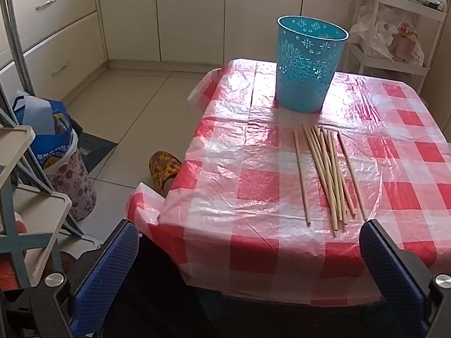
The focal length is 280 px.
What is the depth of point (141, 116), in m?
1.19
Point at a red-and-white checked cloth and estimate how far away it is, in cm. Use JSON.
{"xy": [230, 222], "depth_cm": 32.0}
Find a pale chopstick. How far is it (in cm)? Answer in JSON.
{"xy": [307, 212], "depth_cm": 33.7}
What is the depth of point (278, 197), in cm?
35.8
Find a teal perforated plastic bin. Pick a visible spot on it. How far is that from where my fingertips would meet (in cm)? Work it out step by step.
Where the fingertips would meet: at (246, 216), depth ≈ 13.1 cm
Teal perforated plastic bin: at (309, 47), depth ≈ 42.3 cm
Ahead = object depth - fingertip depth = 42.3 - 13.1 = 29.2 cm
Right of the fingertips ≈ 10.3 cm
Down from the fingertips ≈ -19.4 cm
Total distance = √(ahead² + right² + down²) = √(29.2² + 10.3² + (-19.4)²) = 36.5 cm
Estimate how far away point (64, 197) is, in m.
0.43
